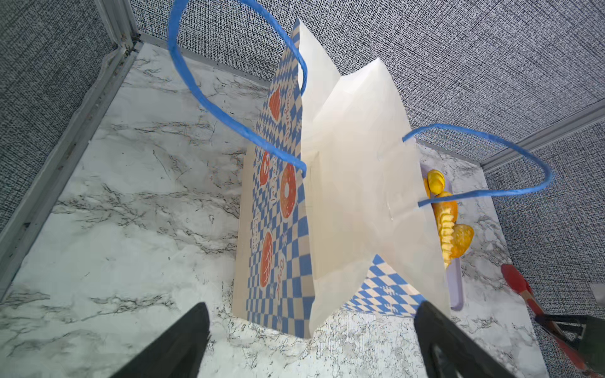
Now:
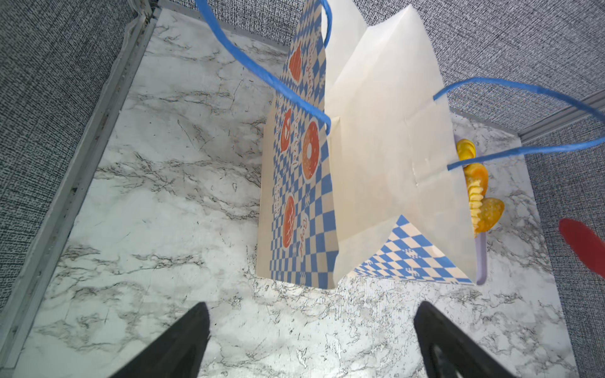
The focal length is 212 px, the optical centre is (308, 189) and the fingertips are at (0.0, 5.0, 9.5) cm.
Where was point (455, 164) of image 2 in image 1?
[425, 202]
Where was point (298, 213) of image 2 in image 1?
[275, 252]
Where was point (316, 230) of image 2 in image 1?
[292, 273]
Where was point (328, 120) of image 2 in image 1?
[304, 165]
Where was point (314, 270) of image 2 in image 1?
[290, 316]
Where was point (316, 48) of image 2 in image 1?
[293, 94]
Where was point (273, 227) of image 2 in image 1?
[251, 263]
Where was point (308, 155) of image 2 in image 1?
[285, 194]
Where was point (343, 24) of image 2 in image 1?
[318, 72]
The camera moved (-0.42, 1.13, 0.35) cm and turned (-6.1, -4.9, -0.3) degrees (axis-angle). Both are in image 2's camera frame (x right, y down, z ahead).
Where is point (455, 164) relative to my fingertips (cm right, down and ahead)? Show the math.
Match in image 1: (425, 202)
Lens distortion: small, but non-square pixels can throw off triangulation
Depth by eye ~ 21.7 cm
Right of the camera ~ 15.1 cm
Down from the camera ~ -2.4 cm
Offset = (right, down, depth) - fingertips = (15.1, -2.4, 21.7) - (0.0, 5.0, 9.5) = (15.1, -7.4, 12.2) cm
Between the fingers? no
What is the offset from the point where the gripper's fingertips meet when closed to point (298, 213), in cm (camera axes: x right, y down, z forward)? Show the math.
Match in image 1: (275, 252)
Lens distortion: small, but non-square pixels can throw off triangulation
Depth by eye ~ 18.2 cm
Right of the camera ~ -0.8 cm
Down from the camera ~ 1.9 cm
Offset = (right, down, depth) - fingertips = (-0.8, 1.9, 18.2) - (0.0, 5.0, 9.5) = (-0.8, -3.1, 8.7) cm
Between the fingers? no
